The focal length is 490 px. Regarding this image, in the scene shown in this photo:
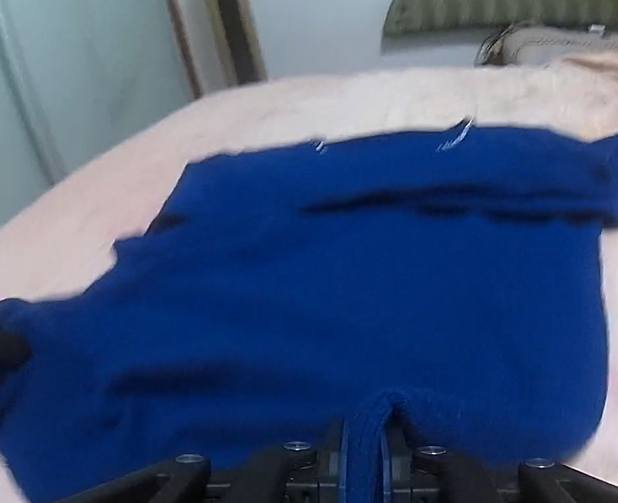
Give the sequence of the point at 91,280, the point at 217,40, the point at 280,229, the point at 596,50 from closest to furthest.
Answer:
1. the point at 280,229
2. the point at 91,280
3. the point at 596,50
4. the point at 217,40

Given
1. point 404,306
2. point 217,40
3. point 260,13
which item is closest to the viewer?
point 404,306

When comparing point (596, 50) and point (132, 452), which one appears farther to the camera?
point (596, 50)

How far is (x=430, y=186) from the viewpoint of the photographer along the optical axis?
1.308ft

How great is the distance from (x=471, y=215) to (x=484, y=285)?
0.299ft

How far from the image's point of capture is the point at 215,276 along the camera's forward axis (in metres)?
0.370

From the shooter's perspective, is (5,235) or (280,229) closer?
(280,229)

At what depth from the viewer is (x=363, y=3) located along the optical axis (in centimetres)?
154.6

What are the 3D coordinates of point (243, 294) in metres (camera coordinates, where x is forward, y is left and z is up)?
(0.339, 0.045, -0.029)

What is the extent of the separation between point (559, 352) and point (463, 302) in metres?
0.070

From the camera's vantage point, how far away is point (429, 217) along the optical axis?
378 mm

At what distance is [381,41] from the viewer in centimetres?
160.7

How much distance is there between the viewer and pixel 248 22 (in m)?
1.468

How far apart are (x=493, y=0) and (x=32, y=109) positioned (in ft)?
4.602

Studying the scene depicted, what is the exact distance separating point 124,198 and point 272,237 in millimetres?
316

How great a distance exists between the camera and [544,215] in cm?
34.2

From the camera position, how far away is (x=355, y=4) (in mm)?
1557

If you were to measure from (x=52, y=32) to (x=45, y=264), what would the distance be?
1.002 m

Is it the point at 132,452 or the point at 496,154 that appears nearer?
the point at 132,452

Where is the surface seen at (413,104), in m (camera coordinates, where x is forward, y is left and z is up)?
(0.677, -0.145, 0.213)

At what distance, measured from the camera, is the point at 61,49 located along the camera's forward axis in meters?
1.203

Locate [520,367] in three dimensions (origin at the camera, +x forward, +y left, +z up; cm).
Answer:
(22.8, -10.6, -5.7)

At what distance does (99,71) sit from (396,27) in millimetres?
969
